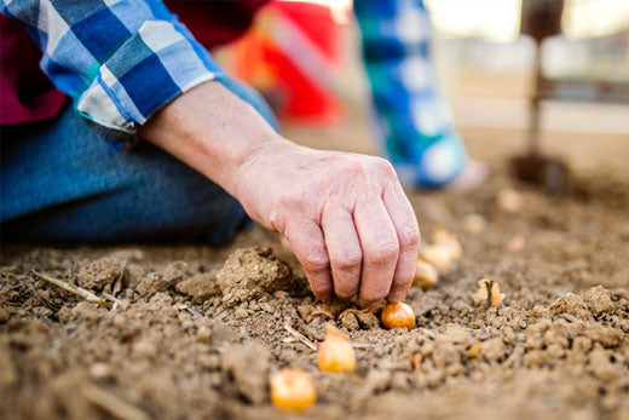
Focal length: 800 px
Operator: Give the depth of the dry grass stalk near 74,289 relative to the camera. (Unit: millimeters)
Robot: 545 millimeters
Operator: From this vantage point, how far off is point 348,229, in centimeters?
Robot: 50.3 centimeters
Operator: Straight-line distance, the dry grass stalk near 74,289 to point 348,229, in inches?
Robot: 7.7 inches
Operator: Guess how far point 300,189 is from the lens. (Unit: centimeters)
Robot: 51.2 centimeters
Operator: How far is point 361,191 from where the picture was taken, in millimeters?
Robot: 511 millimeters
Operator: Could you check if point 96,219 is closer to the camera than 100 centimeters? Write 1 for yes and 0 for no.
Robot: 1
